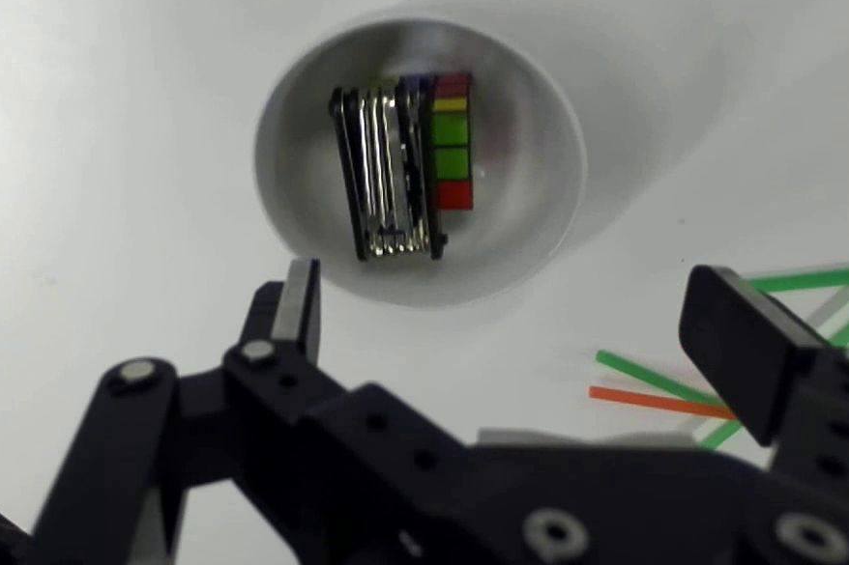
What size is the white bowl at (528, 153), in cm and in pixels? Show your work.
Physical size ≈ 15.3 cm
Edge pixels: (265, 107), (572, 217)
Size in the image = √((572 - 265)² + (217 - 107)²) = 326 px
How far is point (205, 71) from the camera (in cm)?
38.2
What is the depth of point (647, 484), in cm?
8.3
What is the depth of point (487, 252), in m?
0.369
